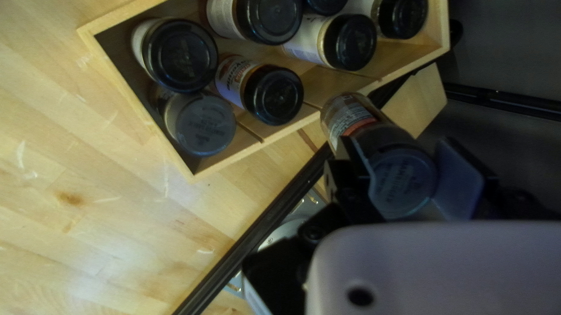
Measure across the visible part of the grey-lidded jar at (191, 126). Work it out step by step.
Actual size ≈ 4.1 cm
Edge pixels: (188, 153), (196, 92)
Size in the image = √((196 - 188)² + (153 - 92)²) = 62 px
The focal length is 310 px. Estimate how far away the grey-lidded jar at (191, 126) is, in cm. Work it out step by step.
Depth = focal length · actual size / size in the image = 310 · 4.1 / 62 = 20.5 cm
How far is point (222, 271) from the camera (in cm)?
40.6
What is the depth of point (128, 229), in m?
0.33
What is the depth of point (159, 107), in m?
0.23
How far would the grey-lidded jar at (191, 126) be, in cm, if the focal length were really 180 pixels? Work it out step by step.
Depth = focal length · actual size / size in the image = 180 · 4.1 / 62 = 11.9 cm
